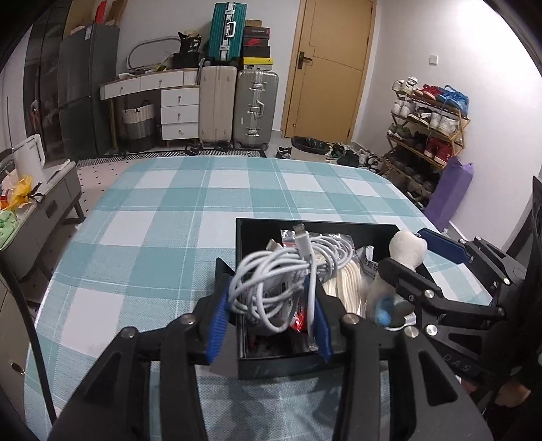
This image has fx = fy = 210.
sensor-to-surface at (130,329) distance (metres) ... 0.06
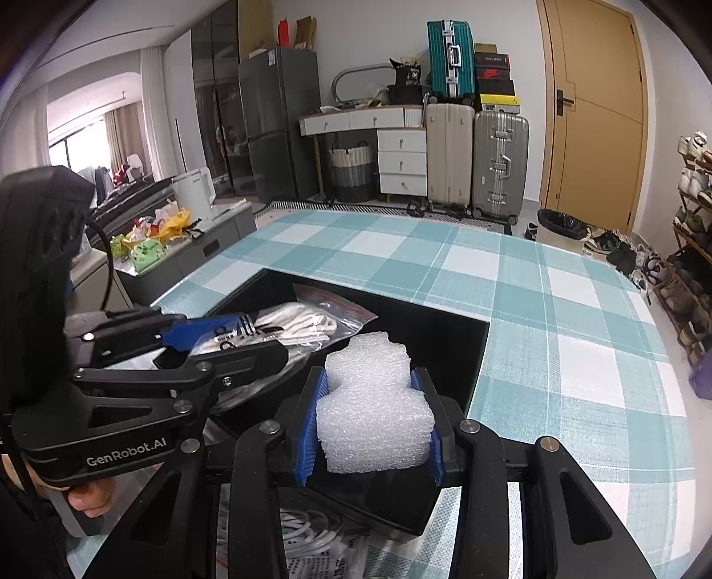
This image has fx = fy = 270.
sensor-to-surface at (255,228) distance (metres) ... 1.08
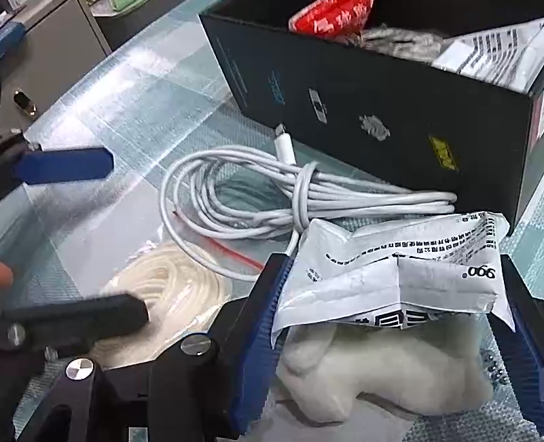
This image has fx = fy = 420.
sensor-to-surface at (210,338) distance (metres) ... 0.09
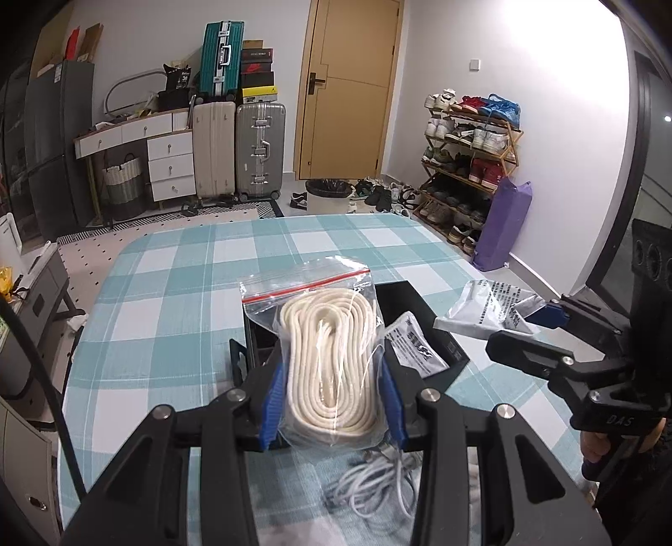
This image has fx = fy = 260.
sensor-to-surface at (353,142) distance (metres) ... 2.28
